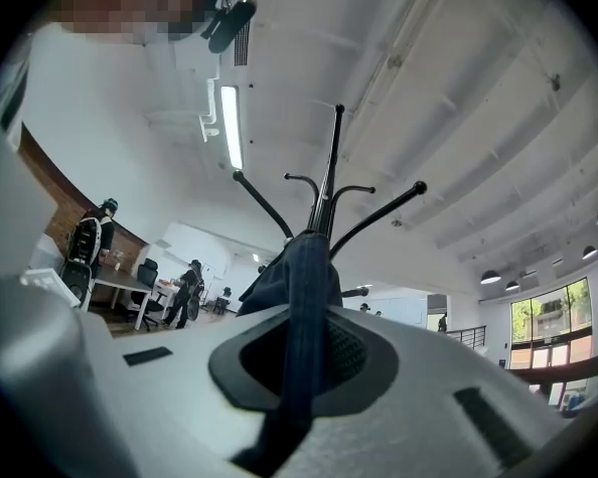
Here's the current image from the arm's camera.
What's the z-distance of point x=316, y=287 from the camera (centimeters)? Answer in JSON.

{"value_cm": 10.0}

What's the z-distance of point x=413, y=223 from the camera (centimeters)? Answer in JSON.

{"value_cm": 339.0}

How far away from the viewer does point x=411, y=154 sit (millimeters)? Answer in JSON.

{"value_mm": 1871}

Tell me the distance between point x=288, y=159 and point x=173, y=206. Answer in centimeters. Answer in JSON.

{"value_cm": 264.7}

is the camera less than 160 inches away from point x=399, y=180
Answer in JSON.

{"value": true}

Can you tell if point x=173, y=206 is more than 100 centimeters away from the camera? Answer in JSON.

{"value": true}

